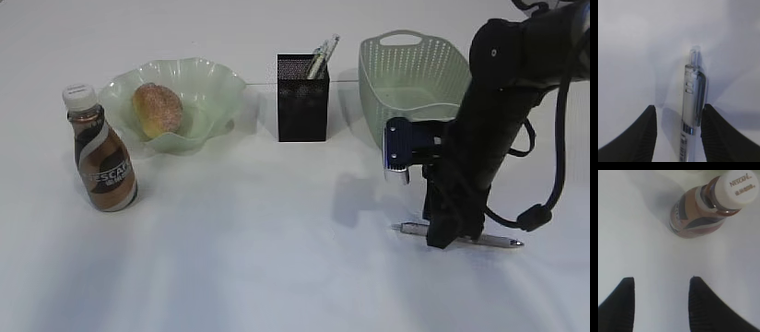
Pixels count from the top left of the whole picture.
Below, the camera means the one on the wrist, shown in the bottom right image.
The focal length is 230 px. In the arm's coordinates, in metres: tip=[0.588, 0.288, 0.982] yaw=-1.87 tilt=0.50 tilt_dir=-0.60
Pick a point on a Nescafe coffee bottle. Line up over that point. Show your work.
Nescafe coffee bottle: at (709, 205)
Where the gripper would land: (636, 271)
Offset right in the picture ≈ 0.058 m
Offset up in the picture ≈ 0.069 m
Picture right, in the arm's axes = (cos(yaw), sin(yaw)) = (cos(-1.87), sin(-1.87)) = (-0.295, -0.956)
Picture up, in the arm's axes = (-sin(yaw), cos(yaw)) = (0.956, -0.295)
Move = offset right × picture right + offset up × picture up = 0.058 × (-0.295, -0.956) + 0.069 × (0.956, -0.295) = (0.049, -0.076) m
New position = tip + move = (0.588, 0.288) + (0.049, -0.076) = (0.637, 0.212) m
Distance to move = √(0.049² + (-0.076)²) = 0.090 m
Lined up before the move (within 0.02 m)? 0.090 ≥ 0.02, so no
